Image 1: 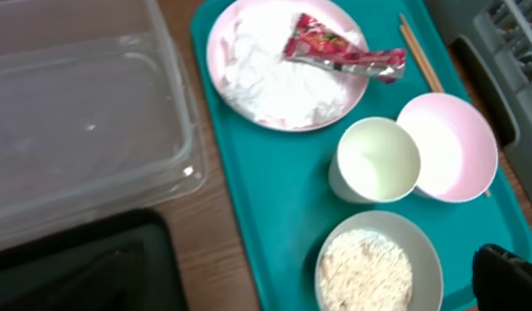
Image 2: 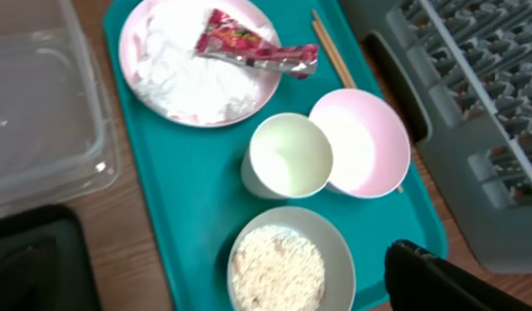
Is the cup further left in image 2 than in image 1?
yes
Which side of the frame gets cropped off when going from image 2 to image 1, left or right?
right
